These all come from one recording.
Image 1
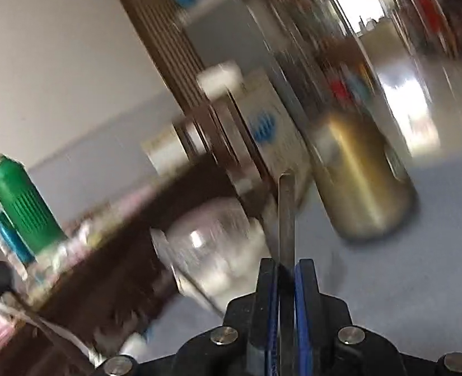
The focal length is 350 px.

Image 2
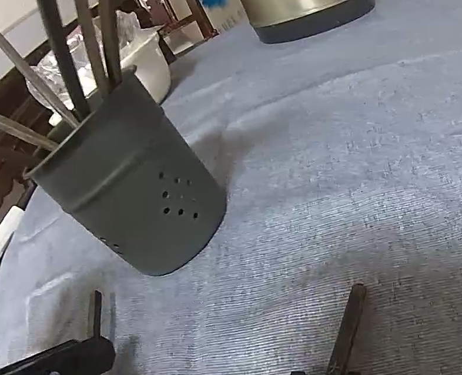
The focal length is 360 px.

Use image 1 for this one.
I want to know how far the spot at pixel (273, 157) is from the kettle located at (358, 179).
Best guess: 5.6 feet.

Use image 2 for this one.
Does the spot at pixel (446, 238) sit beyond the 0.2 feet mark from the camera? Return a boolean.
True

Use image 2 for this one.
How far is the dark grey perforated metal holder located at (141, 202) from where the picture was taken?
About 0.6 feet.

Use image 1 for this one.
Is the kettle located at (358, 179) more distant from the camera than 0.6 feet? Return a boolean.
True

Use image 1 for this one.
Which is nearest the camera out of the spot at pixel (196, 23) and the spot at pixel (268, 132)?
The closer one is the spot at pixel (268, 132).

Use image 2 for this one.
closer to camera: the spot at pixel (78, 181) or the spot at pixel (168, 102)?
The spot at pixel (78, 181), by the look of it.

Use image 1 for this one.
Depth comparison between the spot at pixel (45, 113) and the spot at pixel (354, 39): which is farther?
The spot at pixel (354, 39) is the farther one.

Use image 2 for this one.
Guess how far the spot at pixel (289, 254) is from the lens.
About 0.5 feet.

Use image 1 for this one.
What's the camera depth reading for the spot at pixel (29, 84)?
Close to 5.3 feet.

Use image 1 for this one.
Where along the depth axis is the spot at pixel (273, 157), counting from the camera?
It's roughly 7.2 feet from the lens.

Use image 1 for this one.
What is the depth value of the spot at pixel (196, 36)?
Looks like 9.5 feet.

